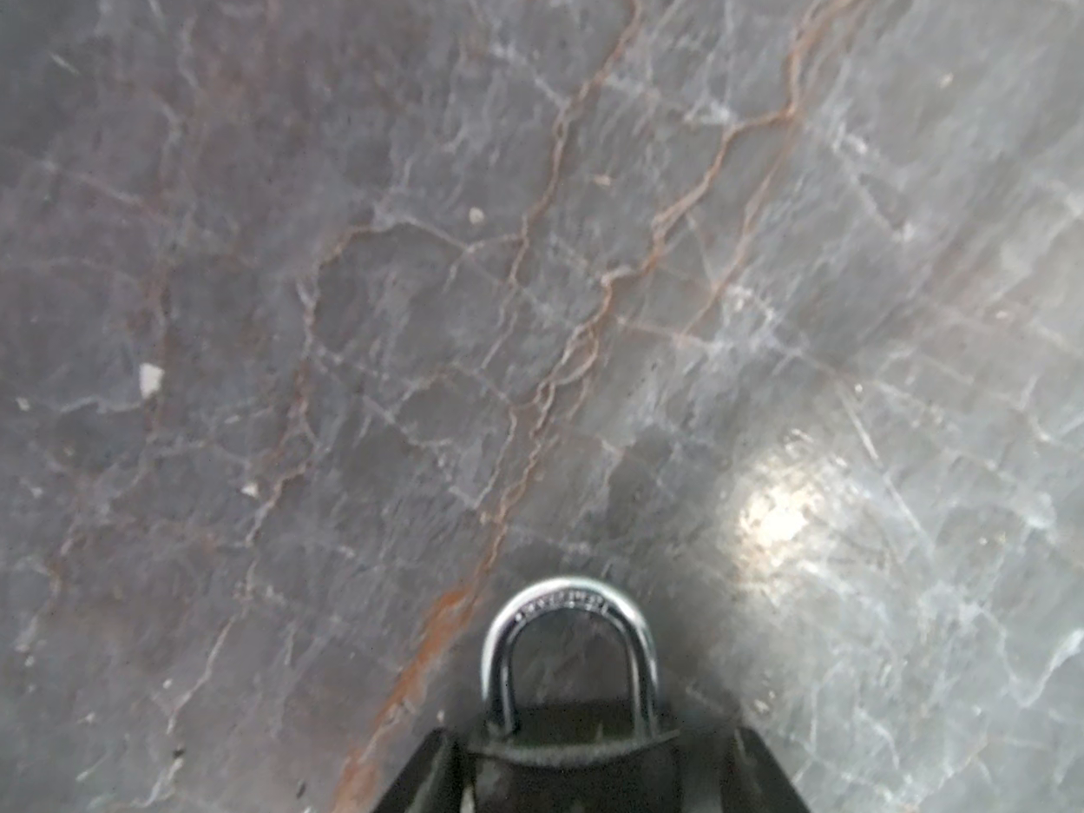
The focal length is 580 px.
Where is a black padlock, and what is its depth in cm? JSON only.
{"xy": [571, 765], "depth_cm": 8.4}
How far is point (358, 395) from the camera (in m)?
0.09
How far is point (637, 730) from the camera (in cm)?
8.7
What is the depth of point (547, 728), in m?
0.09
